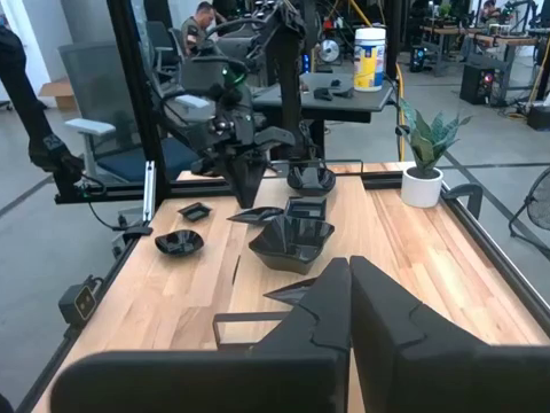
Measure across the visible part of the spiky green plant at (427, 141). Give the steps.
Physical size ~ 13.9 cm
Endpoints: (418, 176), (433, 120)
Size in pixels = sqrt((433 - 418)**2 + (176 - 120)**2) = 58 px
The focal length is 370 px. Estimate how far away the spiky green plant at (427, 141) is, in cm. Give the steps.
Distance = focal length * physical size / size in pixels = 370 * 13.9 / 58 = 88.7 cm
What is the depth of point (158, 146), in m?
0.912
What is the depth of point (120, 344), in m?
0.559
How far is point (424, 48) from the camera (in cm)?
593.1
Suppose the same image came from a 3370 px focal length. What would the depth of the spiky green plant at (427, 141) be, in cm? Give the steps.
Distance = focal length * physical size / size in pixels = 3370 * 13.9 / 58 = 807.6 cm
